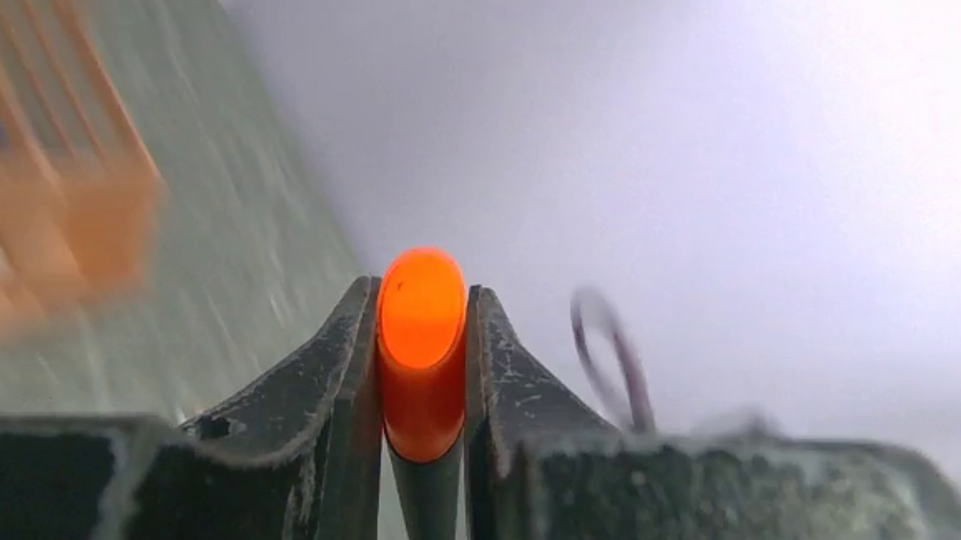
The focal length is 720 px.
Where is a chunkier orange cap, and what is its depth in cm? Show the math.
Position in the image: (421, 309)
Opposite edges: (422, 250), (422, 461)
Size in pixels = 461 - 250 = 211 px
True size: about 3.6 cm
Distance from the camera = focal length * true size / size in pixels = 720 * 3.6 / 211 = 12.3 cm
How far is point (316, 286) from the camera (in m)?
0.72
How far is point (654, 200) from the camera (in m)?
0.79
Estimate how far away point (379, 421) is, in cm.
11.5
